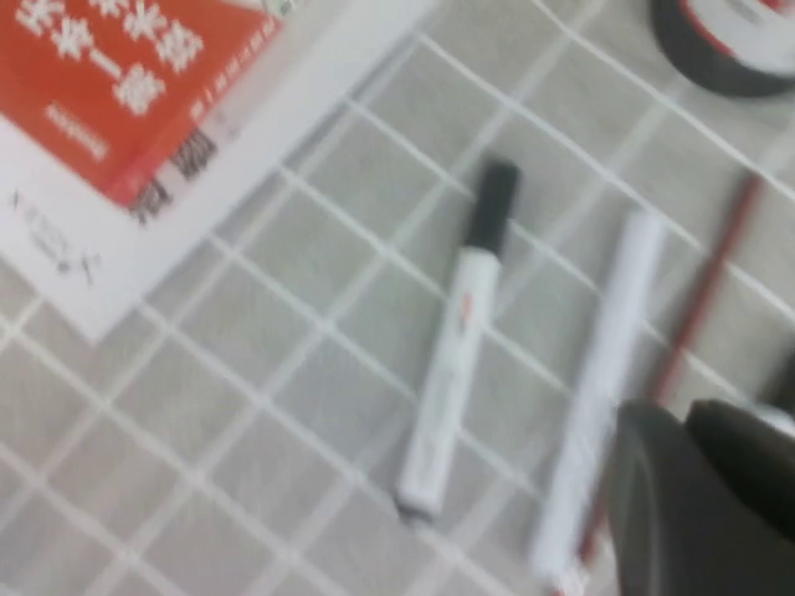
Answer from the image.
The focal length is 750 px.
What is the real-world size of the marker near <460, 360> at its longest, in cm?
14.3 cm
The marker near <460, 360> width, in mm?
18 mm
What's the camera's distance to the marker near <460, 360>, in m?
0.295 m
